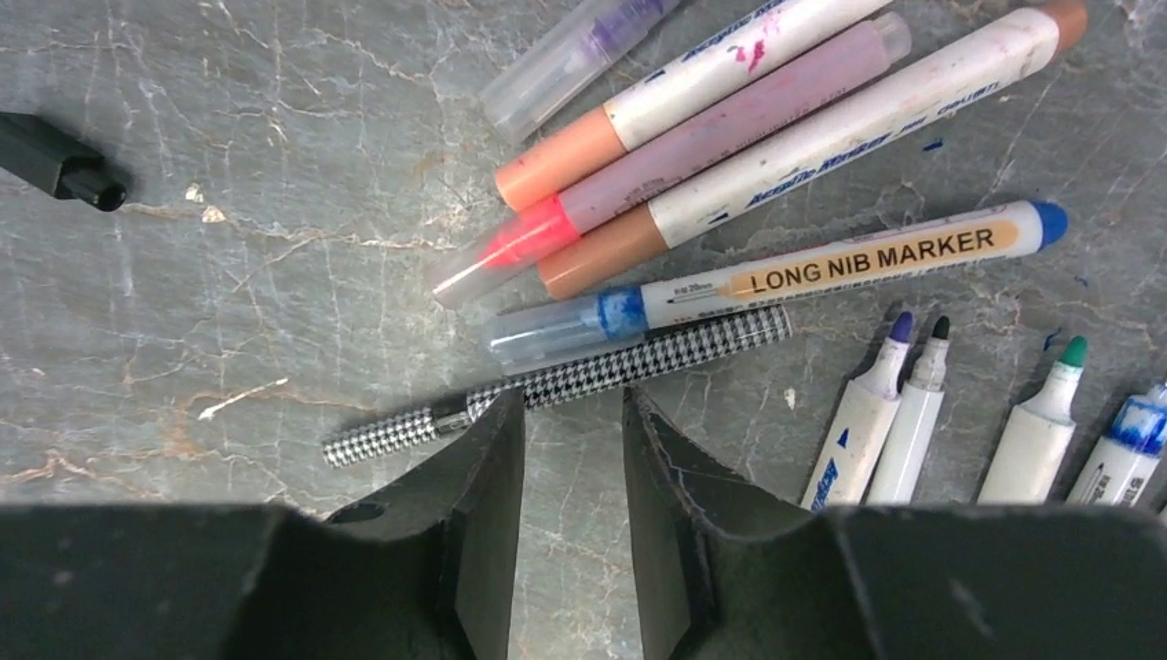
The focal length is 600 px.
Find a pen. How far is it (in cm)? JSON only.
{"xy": [710, 340], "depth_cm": 14.2}
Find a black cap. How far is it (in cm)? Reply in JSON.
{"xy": [46, 157], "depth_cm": 15.0}
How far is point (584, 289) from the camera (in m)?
0.148
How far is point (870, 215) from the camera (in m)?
0.140
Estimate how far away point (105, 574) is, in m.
0.032
